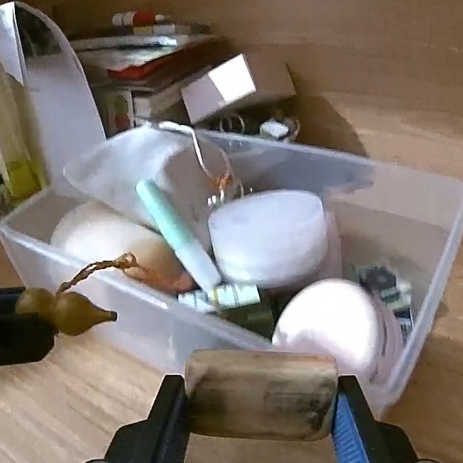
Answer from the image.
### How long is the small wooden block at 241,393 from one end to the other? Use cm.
3.8 cm.

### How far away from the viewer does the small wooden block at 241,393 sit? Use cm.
11.0 cm.

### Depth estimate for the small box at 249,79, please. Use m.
0.316 m.

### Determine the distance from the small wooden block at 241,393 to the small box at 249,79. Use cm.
27.7 cm.

